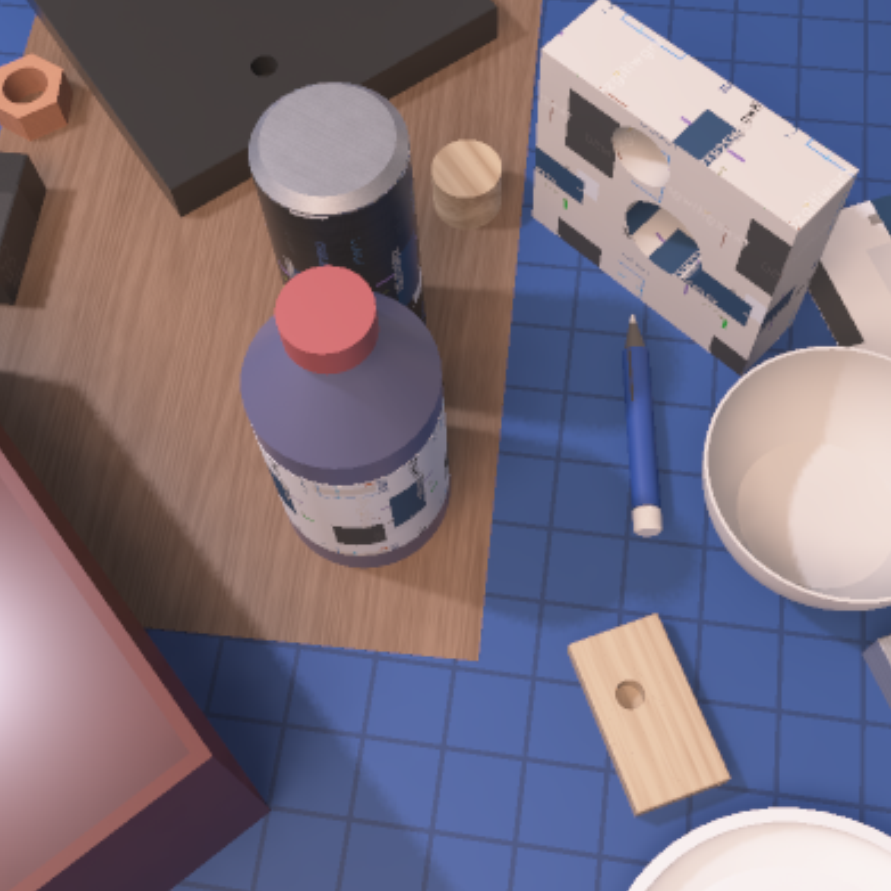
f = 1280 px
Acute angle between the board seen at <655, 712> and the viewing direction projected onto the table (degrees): 16
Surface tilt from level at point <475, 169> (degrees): 0
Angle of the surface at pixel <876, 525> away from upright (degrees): 90
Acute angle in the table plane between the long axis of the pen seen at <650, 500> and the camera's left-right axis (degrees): 90
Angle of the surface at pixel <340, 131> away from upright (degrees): 90
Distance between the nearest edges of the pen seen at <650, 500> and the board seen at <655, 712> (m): 0.033
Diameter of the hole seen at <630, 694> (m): 0.011
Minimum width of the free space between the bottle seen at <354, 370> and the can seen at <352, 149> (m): 0.009
